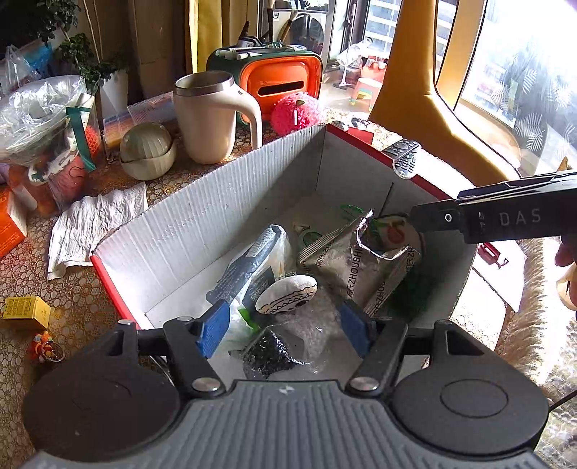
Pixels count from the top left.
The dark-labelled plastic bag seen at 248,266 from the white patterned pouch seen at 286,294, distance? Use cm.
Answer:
about 3.8 centimetres
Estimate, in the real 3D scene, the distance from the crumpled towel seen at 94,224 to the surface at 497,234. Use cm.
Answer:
about 43.0 centimetres
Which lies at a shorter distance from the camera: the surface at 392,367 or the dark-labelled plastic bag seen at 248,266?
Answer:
the surface at 392,367
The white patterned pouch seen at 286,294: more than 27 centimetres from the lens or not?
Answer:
no
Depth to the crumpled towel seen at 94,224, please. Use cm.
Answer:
about 31.4 centimetres
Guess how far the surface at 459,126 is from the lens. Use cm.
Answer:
about 68.8 centimetres
